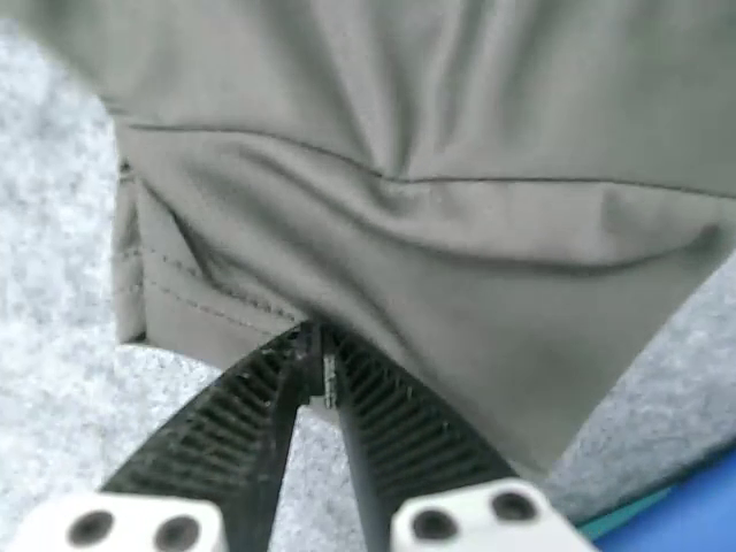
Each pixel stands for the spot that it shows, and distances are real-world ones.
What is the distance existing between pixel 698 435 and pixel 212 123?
0.148m

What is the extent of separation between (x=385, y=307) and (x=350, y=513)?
2.50 inches

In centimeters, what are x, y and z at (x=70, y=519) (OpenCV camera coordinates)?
(-4.1, 3.5, 7.4)

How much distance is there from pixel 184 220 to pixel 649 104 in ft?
0.351

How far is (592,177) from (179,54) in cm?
9.5

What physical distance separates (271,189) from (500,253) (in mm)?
55

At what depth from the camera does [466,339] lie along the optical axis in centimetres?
13.0

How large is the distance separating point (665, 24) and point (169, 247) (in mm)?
120

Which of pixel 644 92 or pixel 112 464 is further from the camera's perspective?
pixel 112 464

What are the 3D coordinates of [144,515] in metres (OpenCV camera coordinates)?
(-0.031, 0.035, 0.074)

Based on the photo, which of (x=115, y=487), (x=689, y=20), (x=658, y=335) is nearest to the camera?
(x=115, y=487)

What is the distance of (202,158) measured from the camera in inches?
4.61

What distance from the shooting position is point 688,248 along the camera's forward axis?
12.3 centimetres

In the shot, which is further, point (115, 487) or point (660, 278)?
point (660, 278)

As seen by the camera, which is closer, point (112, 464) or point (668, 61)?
point (668, 61)

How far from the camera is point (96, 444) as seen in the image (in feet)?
0.465

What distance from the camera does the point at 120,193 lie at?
12.1 centimetres

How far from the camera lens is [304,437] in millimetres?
141

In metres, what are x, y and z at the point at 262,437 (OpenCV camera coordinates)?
(-0.018, 0.030, 0.094)

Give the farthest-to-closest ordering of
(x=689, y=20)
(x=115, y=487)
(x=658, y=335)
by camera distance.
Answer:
(x=658, y=335), (x=689, y=20), (x=115, y=487)

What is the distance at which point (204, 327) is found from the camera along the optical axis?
5.07 inches

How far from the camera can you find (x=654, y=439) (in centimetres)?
14.1

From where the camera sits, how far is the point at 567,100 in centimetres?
11.4
